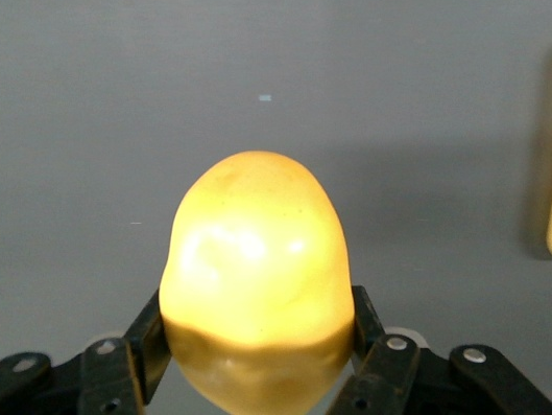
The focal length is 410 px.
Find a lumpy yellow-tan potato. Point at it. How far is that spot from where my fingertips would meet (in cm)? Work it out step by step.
Where the fingertips would meet: pixel (262, 321), depth ≈ 16.4 cm
Lumpy yellow-tan potato: pixel (258, 307), depth ≈ 12.1 cm
Ahead = object depth - fingertip depth = 12.1 - 16.4 = -4.3 cm
Right of the fingertips ≈ 0.1 cm
Down from the fingertips ≈ -2.1 cm
Straight-line distance = √(ahead² + right² + down²) = √((-4.3)² + 0.1² + (-2.1)²) = 4.8 cm
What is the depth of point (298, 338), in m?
0.124
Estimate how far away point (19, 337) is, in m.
0.537
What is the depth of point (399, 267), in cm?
50.2
